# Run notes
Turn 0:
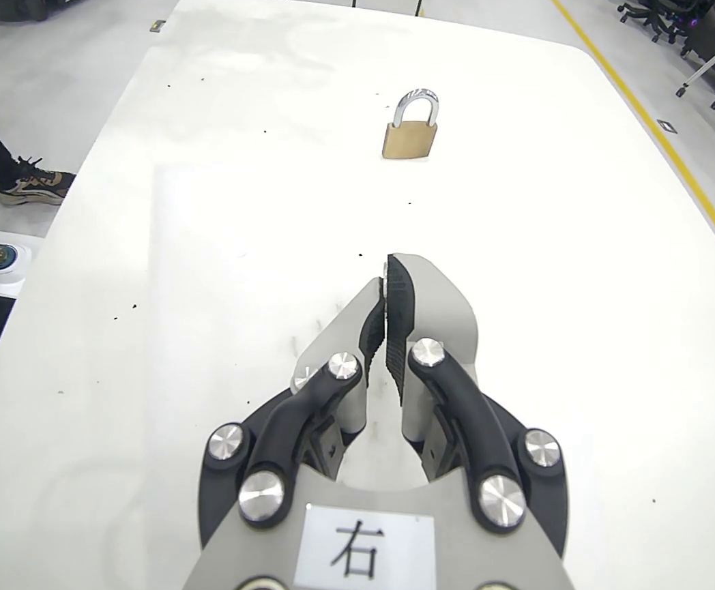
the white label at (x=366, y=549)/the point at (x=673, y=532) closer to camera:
the white label at (x=366, y=549)
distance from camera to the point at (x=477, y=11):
2.26 m
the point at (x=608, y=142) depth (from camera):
0.34 m
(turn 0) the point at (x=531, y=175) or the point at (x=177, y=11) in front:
the point at (x=531, y=175)
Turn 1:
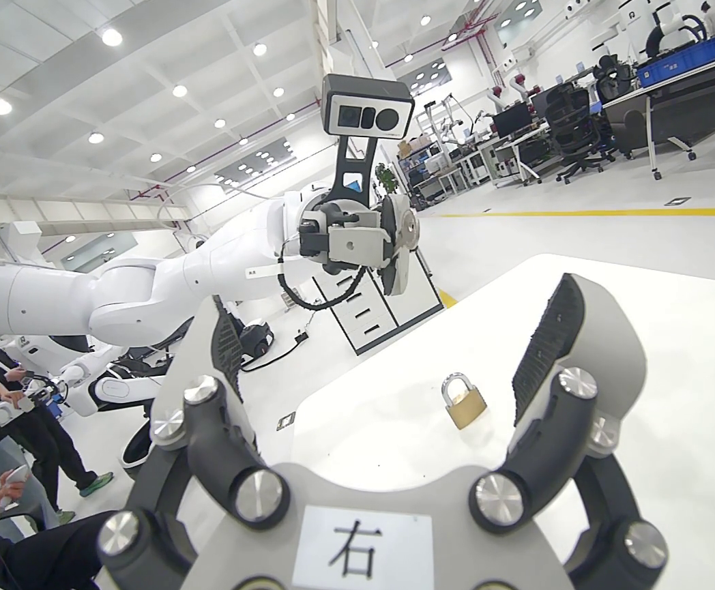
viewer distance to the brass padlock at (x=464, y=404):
0.38 m
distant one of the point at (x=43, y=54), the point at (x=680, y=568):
the point at (x=43, y=54)
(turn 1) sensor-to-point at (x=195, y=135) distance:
5.72 m
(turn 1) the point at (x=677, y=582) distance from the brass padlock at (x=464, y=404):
0.22 m
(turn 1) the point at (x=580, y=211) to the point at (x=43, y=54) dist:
5.42 m
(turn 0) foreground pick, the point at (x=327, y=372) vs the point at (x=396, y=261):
the point at (x=327, y=372)
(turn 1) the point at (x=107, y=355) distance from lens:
1.70 m
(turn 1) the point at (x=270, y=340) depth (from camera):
3.69 m
